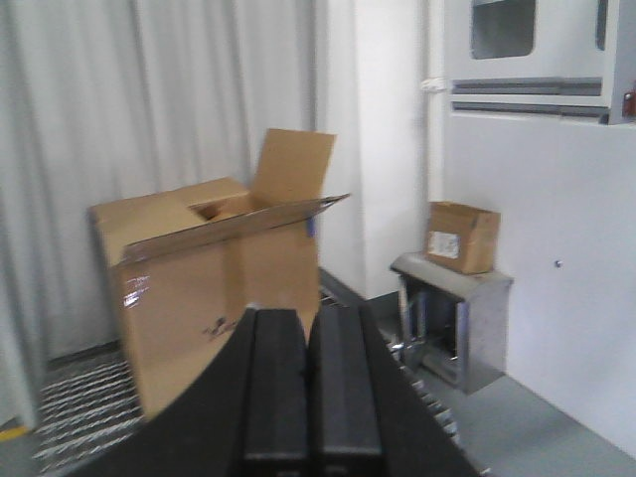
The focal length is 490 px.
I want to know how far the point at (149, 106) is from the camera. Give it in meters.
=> 1.595 m or so.
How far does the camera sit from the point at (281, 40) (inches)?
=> The point at (281, 40) sits about 65.5 in away.
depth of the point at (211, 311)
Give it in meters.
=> The point at (211, 311) sits about 1.168 m away.
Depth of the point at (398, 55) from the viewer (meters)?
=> 1.753 m.
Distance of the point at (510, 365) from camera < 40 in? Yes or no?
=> No
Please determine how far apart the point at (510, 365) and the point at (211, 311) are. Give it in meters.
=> About 1.046 m.
